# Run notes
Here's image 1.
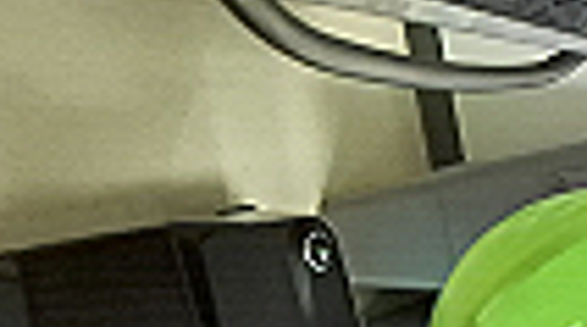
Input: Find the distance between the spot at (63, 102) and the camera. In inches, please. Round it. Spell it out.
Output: Thirty-three inches
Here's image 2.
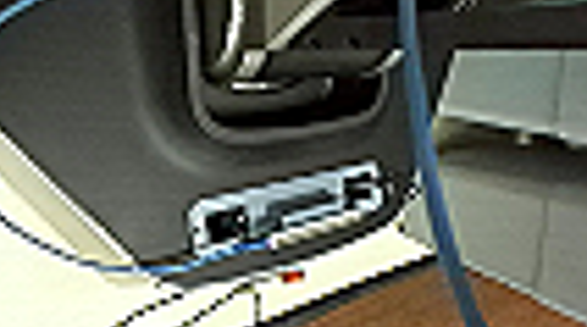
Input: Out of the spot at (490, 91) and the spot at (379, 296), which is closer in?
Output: The spot at (490, 91)
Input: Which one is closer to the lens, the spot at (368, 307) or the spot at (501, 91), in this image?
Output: The spot at (501, 91)
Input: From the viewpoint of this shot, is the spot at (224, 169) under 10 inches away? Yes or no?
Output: No
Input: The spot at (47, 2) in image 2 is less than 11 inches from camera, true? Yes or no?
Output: No
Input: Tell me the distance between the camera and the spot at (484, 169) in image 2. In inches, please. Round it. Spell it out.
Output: Thirty-eight inches
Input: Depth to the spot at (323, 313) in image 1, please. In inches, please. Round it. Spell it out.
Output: Twenty-seven inches
